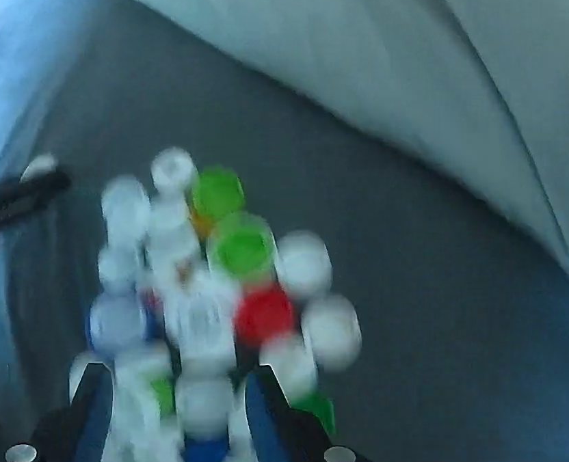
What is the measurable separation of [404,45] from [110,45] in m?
0.195

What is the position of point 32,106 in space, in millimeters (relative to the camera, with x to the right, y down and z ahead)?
(-173, -94, 249)

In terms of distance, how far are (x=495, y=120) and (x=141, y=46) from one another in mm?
219

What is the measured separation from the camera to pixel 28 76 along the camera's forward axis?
0.867 feet

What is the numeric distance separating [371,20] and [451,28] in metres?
0.045

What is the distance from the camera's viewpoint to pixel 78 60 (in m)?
0.257

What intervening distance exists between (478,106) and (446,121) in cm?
2.1

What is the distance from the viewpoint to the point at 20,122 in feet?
0.805

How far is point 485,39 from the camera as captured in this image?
0.574 feet

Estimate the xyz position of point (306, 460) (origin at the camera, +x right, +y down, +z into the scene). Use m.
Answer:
(0.007, 0.047, 0.077)

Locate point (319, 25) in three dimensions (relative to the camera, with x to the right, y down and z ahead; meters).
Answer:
(0.026, -0.116, 0.218)

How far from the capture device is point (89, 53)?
256 millimetres

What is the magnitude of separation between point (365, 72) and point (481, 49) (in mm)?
64

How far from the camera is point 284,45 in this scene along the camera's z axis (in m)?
0.220

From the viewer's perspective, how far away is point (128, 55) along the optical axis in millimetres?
249

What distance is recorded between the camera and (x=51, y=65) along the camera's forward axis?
0.262 metres

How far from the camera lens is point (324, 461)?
7.6cm
